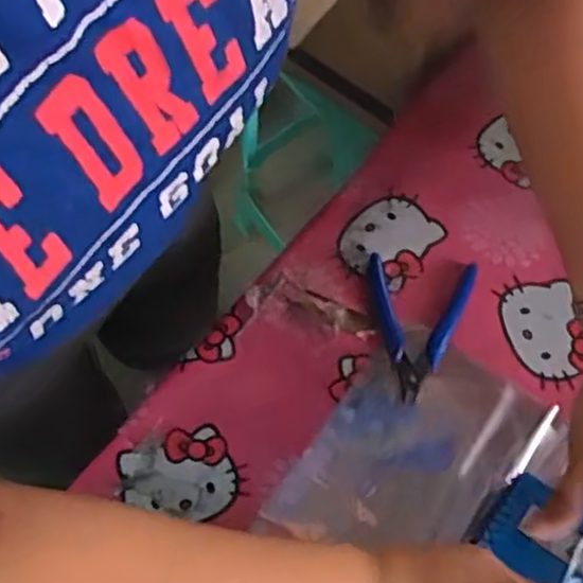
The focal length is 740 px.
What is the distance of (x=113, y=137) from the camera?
273 millimetres

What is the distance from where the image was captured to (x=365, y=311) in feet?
1.91

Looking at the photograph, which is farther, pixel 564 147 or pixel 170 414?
pixel 170 414

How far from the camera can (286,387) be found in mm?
559

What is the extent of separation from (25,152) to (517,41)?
0.25m

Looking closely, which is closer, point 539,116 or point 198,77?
point 198,77

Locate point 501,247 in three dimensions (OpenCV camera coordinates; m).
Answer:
(0.169, -0.035, 0.586)

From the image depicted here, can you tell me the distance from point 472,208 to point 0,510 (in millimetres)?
432

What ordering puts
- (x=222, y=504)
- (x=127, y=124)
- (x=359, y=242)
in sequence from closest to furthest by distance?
(x=127, y=124)
(x=222, y=504)
(x=359, y=242)

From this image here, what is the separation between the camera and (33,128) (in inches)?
9.78

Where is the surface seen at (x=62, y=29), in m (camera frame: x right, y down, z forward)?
(-0.072, -0.082, 0.241)

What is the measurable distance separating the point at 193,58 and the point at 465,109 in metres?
0.41

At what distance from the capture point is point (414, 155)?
25.22 inches

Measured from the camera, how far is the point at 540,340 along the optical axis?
1.823ft

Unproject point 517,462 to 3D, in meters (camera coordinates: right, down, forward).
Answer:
(0.163, 0.123, 0.517)

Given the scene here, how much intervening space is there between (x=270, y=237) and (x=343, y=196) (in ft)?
2.23

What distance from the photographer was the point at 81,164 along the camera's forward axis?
267 mm

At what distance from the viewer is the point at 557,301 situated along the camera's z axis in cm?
56.8

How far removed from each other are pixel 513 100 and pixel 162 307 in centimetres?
46.5

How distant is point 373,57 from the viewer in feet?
2.28

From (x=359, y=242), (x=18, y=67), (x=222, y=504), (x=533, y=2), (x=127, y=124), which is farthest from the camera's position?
(x=359, y=242)

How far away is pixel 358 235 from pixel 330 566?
29.7cm
